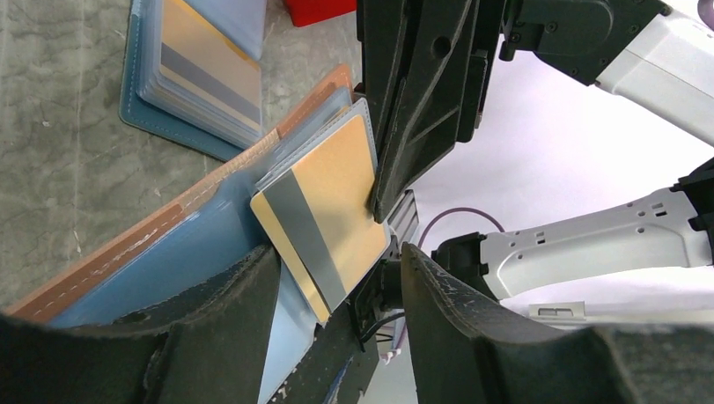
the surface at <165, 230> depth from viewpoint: 11 cm
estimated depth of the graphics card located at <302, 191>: not in frame
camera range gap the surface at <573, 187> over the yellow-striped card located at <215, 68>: 43 cm
